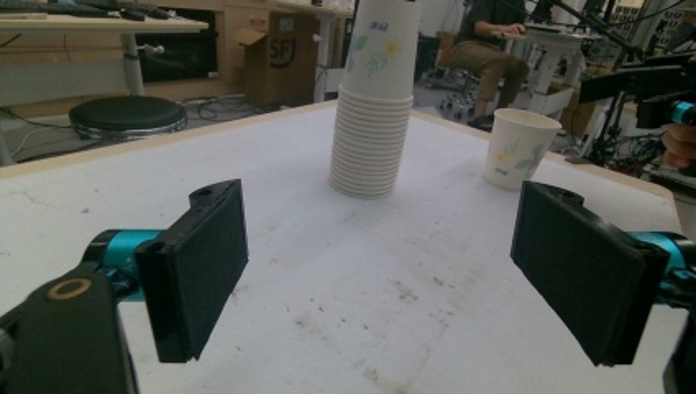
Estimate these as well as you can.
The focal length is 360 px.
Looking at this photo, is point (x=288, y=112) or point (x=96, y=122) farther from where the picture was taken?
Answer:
point (x=96, y=122)
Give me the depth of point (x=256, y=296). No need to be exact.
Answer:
23 centimetres
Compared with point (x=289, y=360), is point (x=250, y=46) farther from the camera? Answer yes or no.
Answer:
yes
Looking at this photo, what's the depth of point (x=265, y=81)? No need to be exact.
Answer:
255 centimetres
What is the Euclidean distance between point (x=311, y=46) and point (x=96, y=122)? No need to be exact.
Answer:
193 centimetres
